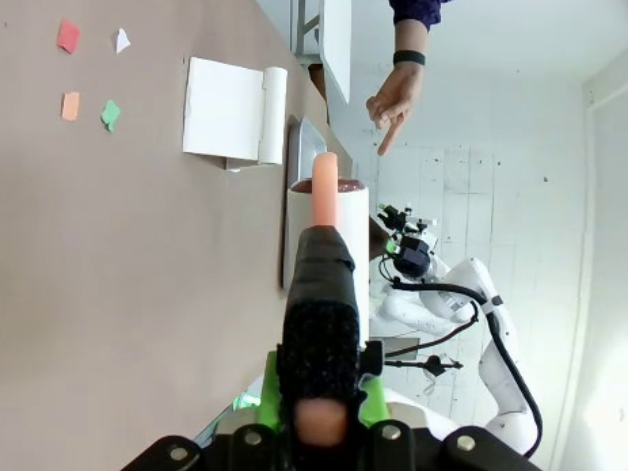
**Depth check: which is nearer the camera, pixel x=472, y=243 or pixel x=476, y=292?
[a] pixel x=472, y=243 [b] pixel x=476, y=292**
b

**So is pixel x=67, y=73 further from the camera than 0.57 m, would you say?
[a] Yes [b] No**
b

**Check if pixel x=601, y=26 is closer to camera than pixel x=120, y=384.
[a] No [b] Yes**
a

**From the camera, how far is pixel x=502, y=269?
[a] 3.87 m [b] 6.23 m**
a

**What's the camera's distance to pixel x=305, y=42?
[a] 1.57 m [b] 2.42 m [c] 0.66 m [d] 1.02 m**
a

**If I drew a straight line from pixel x=472, y=243 to pixel x=67, y=73, how long would it be?
[a] 3.93 m [b] 9.23 m [c] 14.14 m [d] 6.03 m**
a

